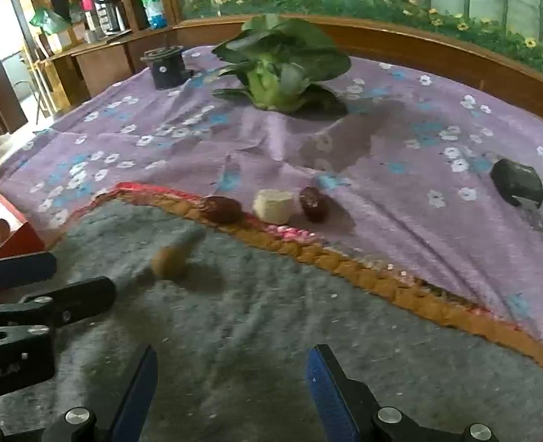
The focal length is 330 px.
Q1. The round brown fruit at <171, 261> is how far from the surface at <55, 87>?
A1. About 2.242 m

Q2. Which is farther from the spot the photo was taken from, the surface at <264, 169> or the pale chunk at <273, 206>?
A2. The surface at <264, 169>

Q3. Give me the range from the camera to the round brown fruit at <171, 261>.
A3. About 0.188 m

Q4. depth from camera for the surface at <372, 38>
A4. About 0.985 m

